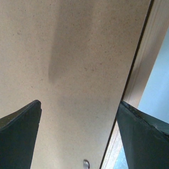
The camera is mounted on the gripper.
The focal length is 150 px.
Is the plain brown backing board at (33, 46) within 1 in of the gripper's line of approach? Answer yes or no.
no
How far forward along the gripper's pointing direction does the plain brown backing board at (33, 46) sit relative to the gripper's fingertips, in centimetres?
approx. 5.3 cm
